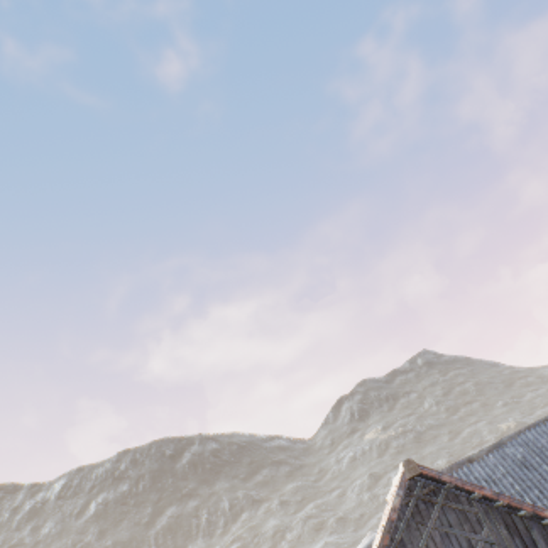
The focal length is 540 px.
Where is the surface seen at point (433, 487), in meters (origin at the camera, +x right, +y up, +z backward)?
(3.03, -4.06, -9.42)

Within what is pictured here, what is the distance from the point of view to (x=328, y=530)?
68.3 metres

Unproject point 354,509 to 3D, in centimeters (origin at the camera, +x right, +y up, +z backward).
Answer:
(1185, -3426, -7379)

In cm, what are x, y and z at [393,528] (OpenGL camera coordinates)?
(220, -469, -922)

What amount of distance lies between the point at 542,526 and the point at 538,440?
7614 millimetres

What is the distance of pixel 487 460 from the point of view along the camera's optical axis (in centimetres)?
1569

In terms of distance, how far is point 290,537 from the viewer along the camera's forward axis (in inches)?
2835

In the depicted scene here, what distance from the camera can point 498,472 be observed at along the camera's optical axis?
1512 centimetres

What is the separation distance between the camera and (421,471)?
9.01 metres

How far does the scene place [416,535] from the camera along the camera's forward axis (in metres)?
9.12

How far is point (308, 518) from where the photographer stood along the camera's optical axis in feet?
245

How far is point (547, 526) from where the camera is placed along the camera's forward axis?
875cm

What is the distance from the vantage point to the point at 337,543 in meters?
59.8
